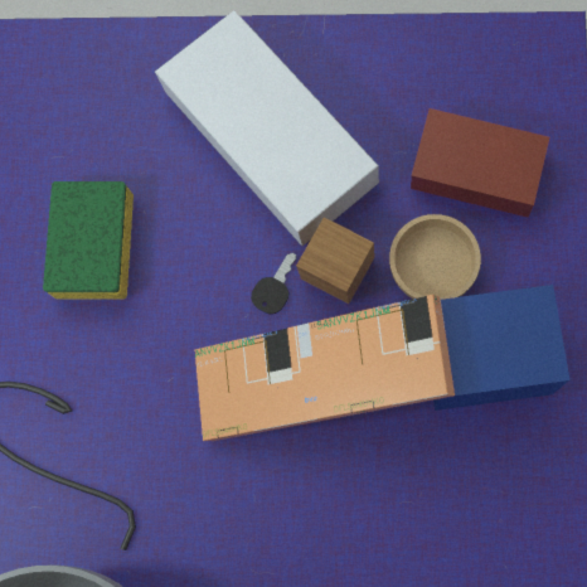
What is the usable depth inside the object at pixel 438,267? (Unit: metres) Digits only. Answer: 0.016
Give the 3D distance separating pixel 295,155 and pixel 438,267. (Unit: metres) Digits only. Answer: 0.138
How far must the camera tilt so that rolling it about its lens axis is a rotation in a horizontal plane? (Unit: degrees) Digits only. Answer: 14
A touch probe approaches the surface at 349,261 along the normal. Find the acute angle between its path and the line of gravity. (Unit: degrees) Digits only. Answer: 0
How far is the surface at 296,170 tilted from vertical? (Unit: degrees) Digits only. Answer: 90
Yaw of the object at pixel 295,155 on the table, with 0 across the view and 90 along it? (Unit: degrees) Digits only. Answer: 50
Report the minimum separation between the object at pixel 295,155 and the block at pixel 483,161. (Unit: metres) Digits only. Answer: 0.025
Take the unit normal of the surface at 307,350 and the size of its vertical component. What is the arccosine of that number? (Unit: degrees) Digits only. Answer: 25
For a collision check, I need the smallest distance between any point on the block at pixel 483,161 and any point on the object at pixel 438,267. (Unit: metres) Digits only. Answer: 0.021
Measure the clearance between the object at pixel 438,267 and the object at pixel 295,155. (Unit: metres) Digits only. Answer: 0.044
